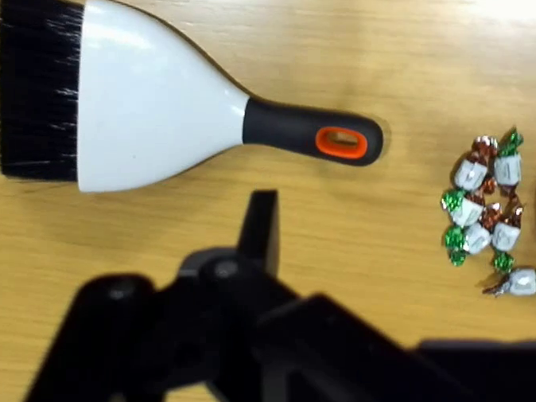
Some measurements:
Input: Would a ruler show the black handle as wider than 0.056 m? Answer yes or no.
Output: No.
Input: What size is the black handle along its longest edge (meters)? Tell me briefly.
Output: Maybe 0.100 m.
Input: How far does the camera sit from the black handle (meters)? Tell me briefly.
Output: It's about 0.420 m away.
